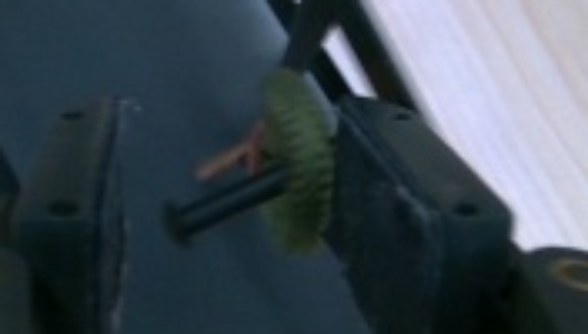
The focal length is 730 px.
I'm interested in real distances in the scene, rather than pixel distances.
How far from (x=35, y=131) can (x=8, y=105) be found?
0.02 metres

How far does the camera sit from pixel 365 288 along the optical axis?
9.7cm

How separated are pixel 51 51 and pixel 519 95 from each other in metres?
0.20

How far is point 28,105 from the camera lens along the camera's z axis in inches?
11.73

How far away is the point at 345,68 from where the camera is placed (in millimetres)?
296

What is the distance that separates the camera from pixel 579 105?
0.32 metres

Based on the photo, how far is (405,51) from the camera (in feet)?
1.02

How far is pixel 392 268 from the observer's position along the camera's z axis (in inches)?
3.42

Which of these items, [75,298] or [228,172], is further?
[228,172]

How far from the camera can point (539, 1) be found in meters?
0.31

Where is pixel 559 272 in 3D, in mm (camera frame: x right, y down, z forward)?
(24, 10, 74)

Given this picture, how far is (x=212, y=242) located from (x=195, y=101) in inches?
2.31

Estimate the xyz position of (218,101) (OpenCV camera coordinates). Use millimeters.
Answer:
(-32, -27, 302)

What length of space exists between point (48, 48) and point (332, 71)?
12.0 cm

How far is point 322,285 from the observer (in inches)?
12.06

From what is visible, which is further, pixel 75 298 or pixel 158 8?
pixel 158 8
